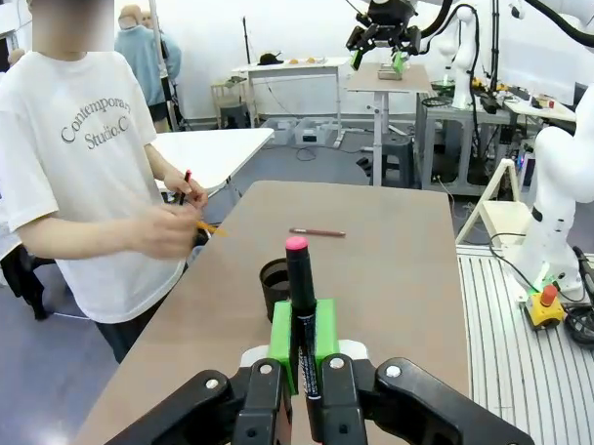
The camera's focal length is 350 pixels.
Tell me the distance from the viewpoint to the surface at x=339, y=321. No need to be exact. Roughly 2 feet.
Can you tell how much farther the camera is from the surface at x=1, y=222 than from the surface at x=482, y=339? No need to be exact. by 3 feet
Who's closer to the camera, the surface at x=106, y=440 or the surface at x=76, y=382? The surface at x=106, y=440 is closest.
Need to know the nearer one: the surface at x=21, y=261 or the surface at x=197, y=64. Pretty sure it's the surface at x=21, y=261.
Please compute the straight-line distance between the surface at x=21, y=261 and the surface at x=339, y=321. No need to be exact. About 7 feet apart.
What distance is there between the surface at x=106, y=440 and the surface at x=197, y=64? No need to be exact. About 16 feet, straight-line.
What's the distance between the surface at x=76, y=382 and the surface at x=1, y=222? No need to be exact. Just about 3 feet.
